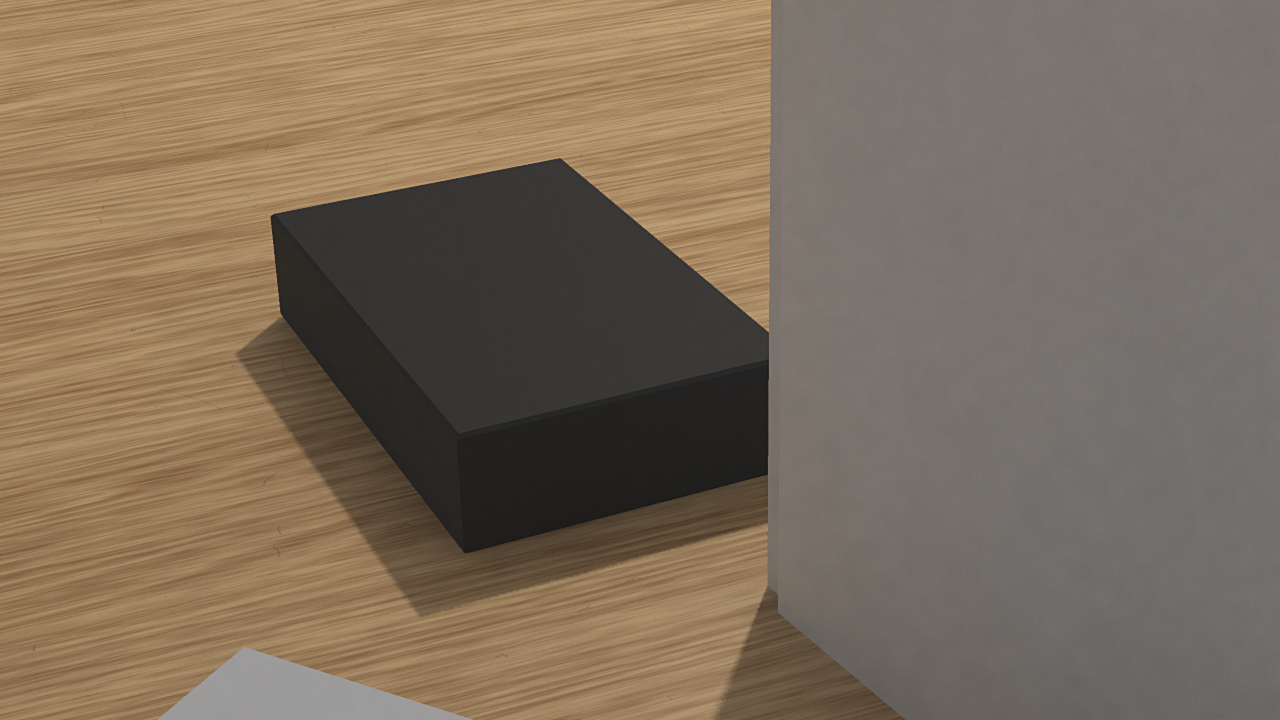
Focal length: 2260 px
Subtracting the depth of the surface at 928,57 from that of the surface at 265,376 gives 176 millimeters.
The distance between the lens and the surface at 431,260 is 505 millimeters.
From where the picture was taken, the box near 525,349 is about 465 millimeters away.
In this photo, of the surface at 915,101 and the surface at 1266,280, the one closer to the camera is the surface at 1266,280.
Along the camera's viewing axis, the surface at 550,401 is 445 millimeters out.
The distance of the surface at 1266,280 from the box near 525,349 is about 204 millimeters.
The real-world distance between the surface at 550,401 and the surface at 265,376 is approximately 98 millimeters.
